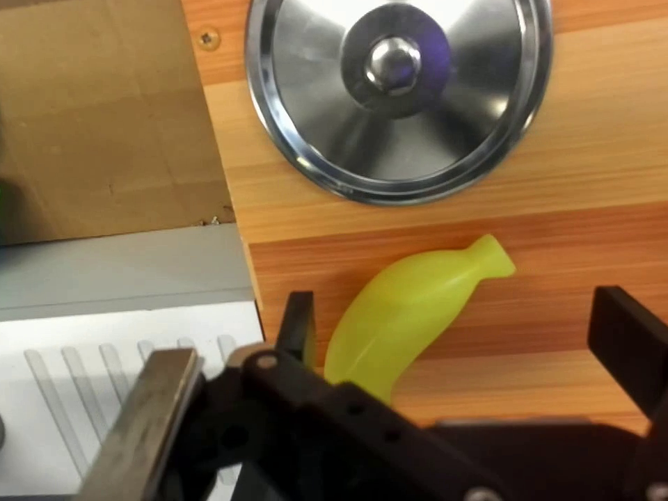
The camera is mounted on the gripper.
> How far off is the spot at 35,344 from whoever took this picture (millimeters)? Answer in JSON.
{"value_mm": 240}
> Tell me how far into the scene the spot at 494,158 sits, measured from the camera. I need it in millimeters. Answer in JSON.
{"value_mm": 174}
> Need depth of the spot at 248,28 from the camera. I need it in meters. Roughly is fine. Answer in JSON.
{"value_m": 0.17}
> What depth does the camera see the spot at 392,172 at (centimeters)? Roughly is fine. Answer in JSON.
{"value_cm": 18}
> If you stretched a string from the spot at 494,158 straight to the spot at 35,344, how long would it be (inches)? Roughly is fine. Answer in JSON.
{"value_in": 8}
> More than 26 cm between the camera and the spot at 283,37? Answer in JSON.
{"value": false}
